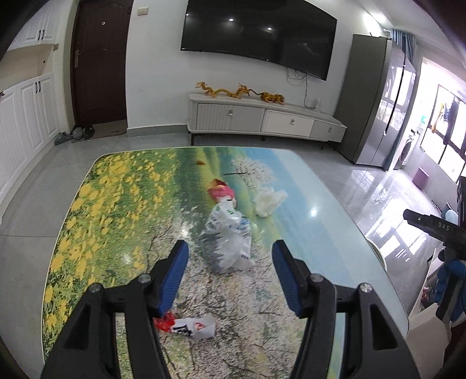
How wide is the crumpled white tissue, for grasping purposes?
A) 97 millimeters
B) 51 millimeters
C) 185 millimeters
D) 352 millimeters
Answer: B
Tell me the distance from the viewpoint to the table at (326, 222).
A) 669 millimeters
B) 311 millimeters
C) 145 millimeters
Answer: B
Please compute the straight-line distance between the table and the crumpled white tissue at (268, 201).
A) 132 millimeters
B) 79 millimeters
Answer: A
